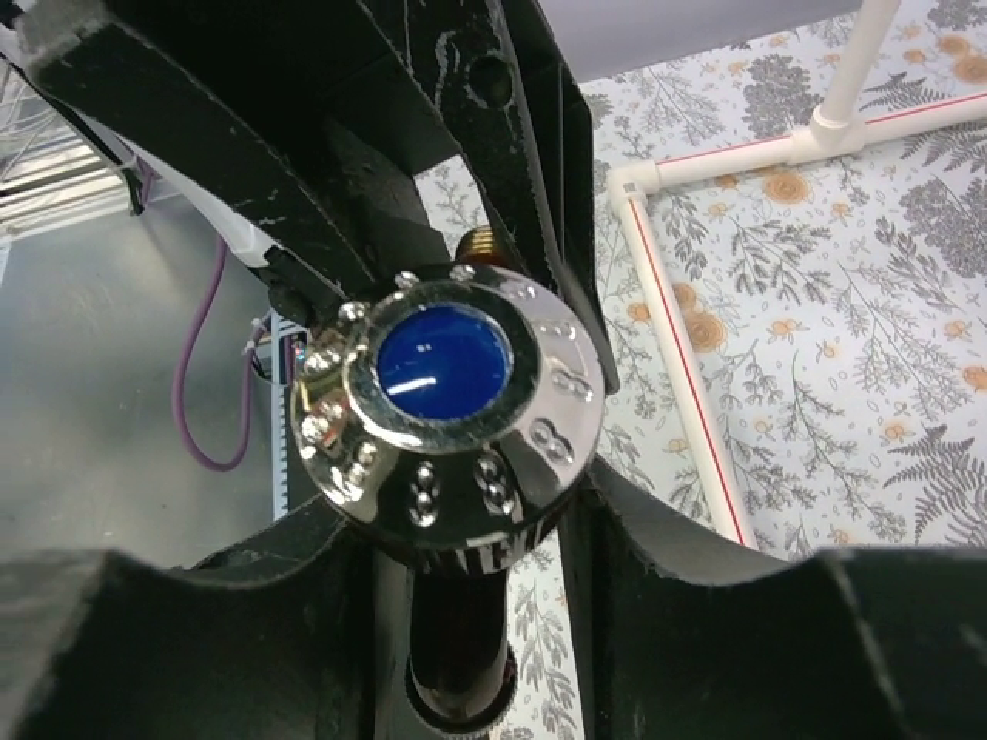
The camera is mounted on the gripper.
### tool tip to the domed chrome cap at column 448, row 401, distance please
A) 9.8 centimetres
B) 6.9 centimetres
B

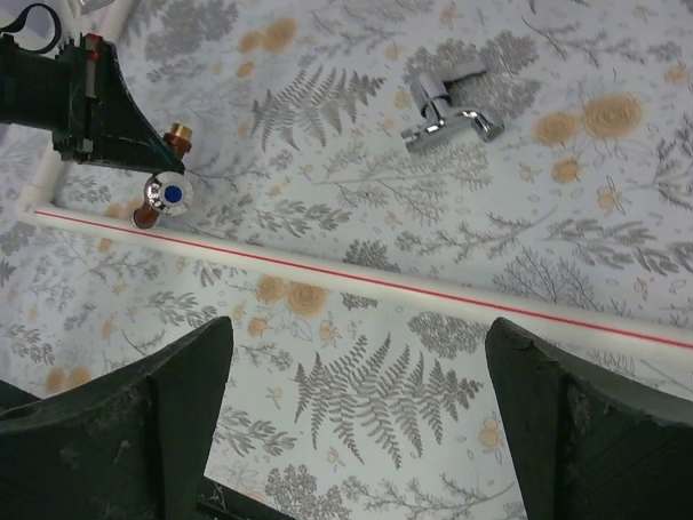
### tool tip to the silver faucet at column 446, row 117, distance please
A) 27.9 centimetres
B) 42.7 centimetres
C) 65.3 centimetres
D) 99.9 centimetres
A

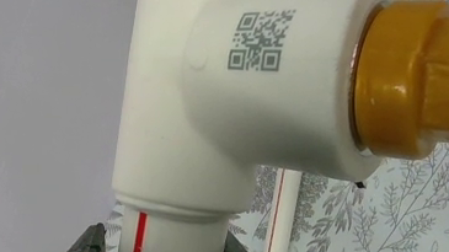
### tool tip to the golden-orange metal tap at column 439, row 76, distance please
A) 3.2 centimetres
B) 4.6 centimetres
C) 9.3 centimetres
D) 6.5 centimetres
C

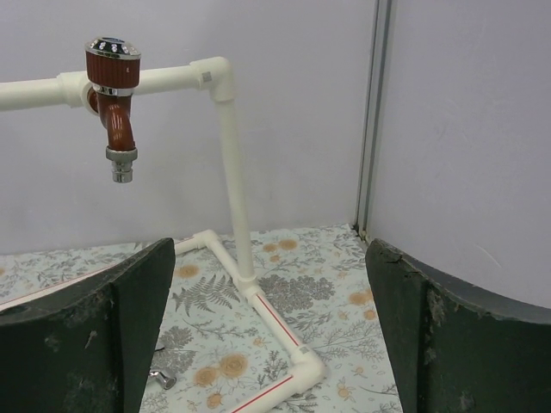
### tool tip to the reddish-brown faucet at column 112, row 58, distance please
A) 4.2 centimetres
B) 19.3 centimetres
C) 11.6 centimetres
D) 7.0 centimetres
B

